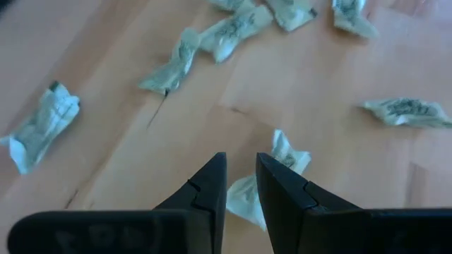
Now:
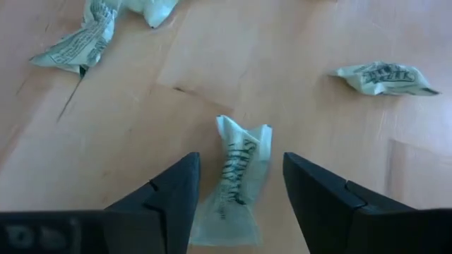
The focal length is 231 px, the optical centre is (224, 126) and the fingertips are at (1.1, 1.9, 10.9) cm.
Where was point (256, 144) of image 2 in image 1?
[294, 161]
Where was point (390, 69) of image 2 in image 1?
[412, 104]
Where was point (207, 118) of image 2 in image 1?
[256, 134]
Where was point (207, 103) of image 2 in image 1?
[256, 122]
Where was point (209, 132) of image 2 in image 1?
[257, 145]
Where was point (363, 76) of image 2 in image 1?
[387, 109]
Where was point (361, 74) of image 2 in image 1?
[386, 107]
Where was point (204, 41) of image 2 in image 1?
[255, 74]
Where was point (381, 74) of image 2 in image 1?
[404, 108]
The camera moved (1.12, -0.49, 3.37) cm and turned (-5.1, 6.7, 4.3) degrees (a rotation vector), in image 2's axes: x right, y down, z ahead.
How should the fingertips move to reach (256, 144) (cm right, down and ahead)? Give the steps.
Match in image 1: (294, 161)
Lens distortion: small
Corrected for the turn = (294, 161) rotated by (5.1, -6.7, -4.3) degrees = (267, 135)
Disparity in x = 267 - 256 = 11 px
Pixels from centre = 267 - 224 = 43 px
Depth = (focal length * move right - pixels from centre * move ahead) / disparity = (231 * 1.12 - 43 * 3.37) / 11 = (258.72 - 144.91) / 11 = 113.81 / 11 = 10.3 cm
Right of the camera = (x - centre x) * depth / focal length = (256 - 224) * 10.3 / 231 = 1.4 cm
Down from the camera = (y - centre y) * depth / focal length = (144 - 126) * 10.3 / 231 = 0.8 cm
From the fingertips = (right, down, depth) - fingertips = (1.4, 0.8, 10.3) - (1.1, 1.9, 10.9) = (0.3, -1.1, -0.6) cm
Would the fingertips close on that exact spot? maybe
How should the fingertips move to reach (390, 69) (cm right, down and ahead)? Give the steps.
Match in image 1: (412, 104)
Lens distortion: small, but the shift is too small to rely on once the turn is undone
Depth by eye: about 12.9 cm
Right of the camera = (x - centre x) * depth / focal length = (390 - 224) * 12.9 / 231 = 9.3 cm
Down from the camera = (y - centre y) * depth / focal length = (69 - 126) * 12.9 / 231 = -3.2 cm
From the fingertips = (right, down, depth) - fingertips = (9.3, -3.2, 12.9) - (1.1, 1.9, 10.9) = (8.2, -5.1, 2.0) cm
Would the fingertips close on that exact spot? no
